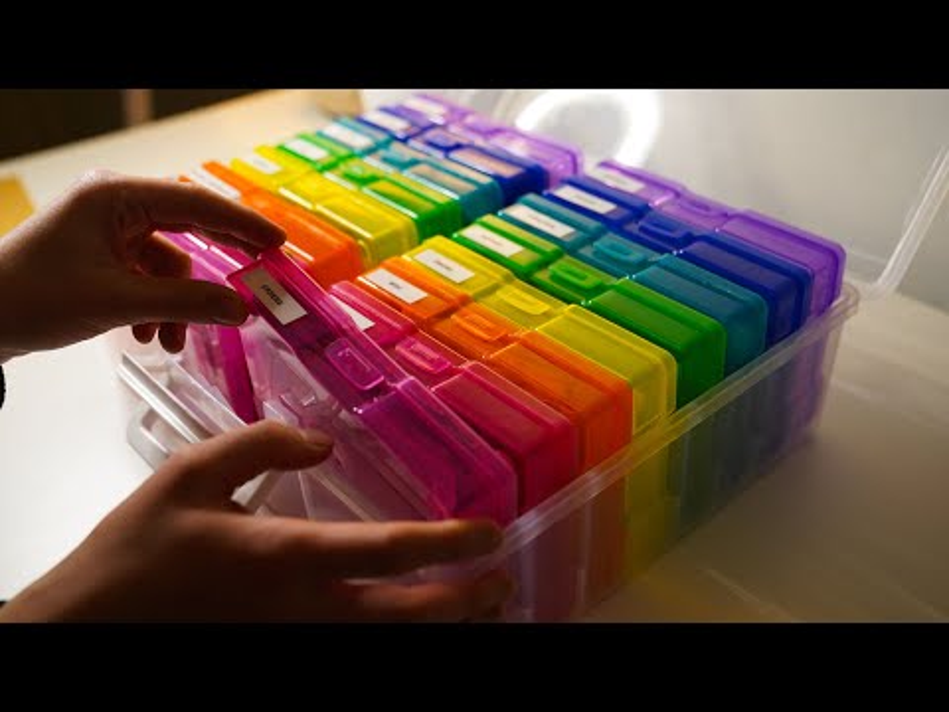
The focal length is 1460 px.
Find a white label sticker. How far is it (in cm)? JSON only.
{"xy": [273, 295], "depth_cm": 65.3}
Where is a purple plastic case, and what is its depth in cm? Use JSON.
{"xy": [364, 400], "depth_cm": 61.6}
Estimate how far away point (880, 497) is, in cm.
71.0
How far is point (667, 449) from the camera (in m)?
0.653
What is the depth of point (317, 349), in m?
0.635
